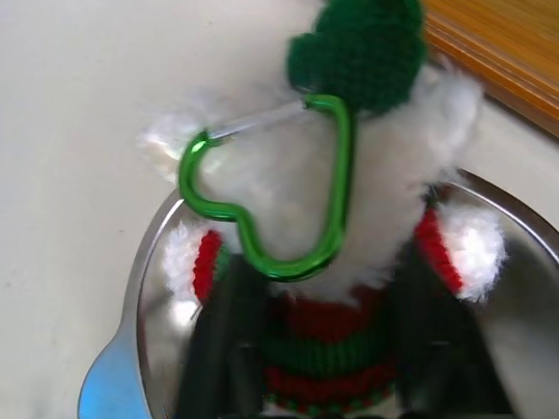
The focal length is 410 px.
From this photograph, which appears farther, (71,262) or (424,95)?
(71,262)

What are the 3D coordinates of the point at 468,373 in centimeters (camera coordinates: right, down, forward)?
(3.1, 2.7, 6.5)

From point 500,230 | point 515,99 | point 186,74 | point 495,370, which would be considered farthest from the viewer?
point 186,74

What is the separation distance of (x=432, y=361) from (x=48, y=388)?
14.9 cm

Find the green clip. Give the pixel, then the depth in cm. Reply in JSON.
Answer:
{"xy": [275, 203], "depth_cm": 7.9}

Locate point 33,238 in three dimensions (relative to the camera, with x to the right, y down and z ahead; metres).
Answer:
(-0.108, 0.013, 0.182)

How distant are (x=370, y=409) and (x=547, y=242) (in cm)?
6.5

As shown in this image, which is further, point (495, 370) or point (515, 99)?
point (515, 99)

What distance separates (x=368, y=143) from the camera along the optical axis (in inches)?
3.08

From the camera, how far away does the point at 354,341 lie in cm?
8.3

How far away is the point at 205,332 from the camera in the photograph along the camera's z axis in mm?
70

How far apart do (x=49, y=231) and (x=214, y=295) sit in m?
0.137

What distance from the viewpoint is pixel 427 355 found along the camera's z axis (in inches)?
2.69

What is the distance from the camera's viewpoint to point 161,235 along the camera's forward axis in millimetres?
108

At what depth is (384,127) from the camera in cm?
7.9

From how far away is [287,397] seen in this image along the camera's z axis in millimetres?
87

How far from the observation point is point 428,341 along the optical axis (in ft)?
0.226

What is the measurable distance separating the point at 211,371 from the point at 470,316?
0.047m
